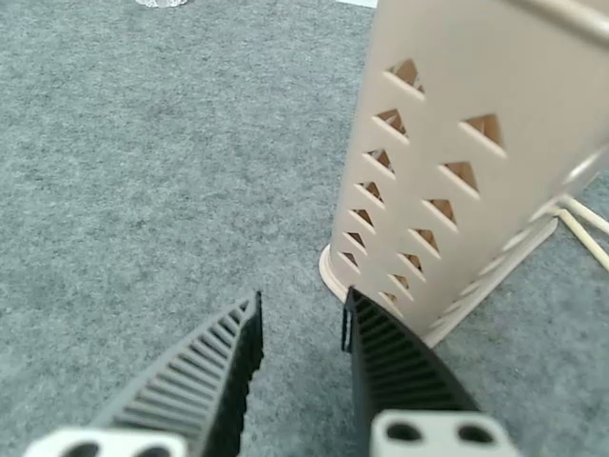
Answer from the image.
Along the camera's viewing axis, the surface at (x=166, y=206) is 209 mm out.
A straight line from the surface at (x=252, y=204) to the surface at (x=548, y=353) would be 151 mm long.
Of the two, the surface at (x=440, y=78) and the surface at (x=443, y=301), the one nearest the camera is the surface at (x=440, y=78).
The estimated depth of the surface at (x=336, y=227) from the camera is 167 mm.
